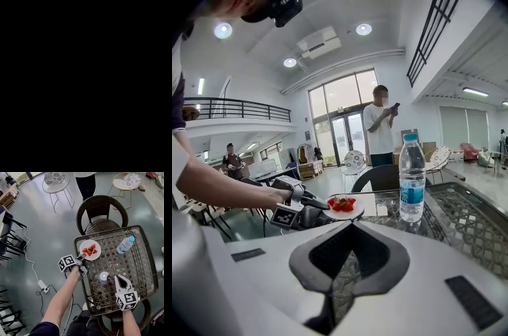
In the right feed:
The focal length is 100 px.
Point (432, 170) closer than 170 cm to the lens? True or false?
True
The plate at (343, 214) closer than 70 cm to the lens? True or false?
True
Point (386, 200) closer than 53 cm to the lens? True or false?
True
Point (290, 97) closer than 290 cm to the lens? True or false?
False
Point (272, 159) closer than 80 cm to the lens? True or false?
False
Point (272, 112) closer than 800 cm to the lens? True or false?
True
